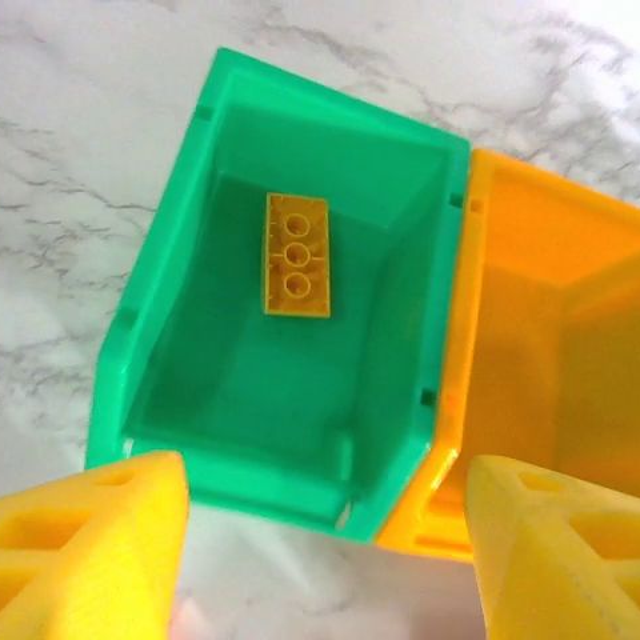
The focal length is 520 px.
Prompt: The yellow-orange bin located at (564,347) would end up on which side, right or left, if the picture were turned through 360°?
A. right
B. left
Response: A

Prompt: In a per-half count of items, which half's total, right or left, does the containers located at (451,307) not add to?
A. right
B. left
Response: B

